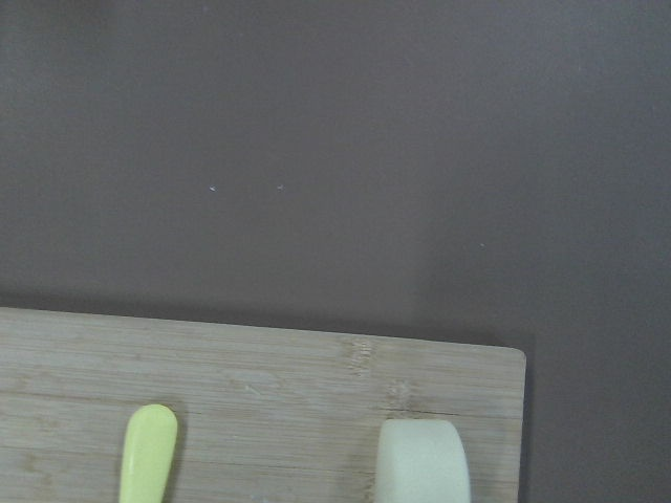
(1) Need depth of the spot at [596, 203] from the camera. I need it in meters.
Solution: 0.276 meters
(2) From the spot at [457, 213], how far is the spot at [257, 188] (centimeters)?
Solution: 11.0 centimeters
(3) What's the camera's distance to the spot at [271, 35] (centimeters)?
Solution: 27.1 centimeters
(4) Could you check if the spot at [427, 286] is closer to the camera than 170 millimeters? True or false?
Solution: false
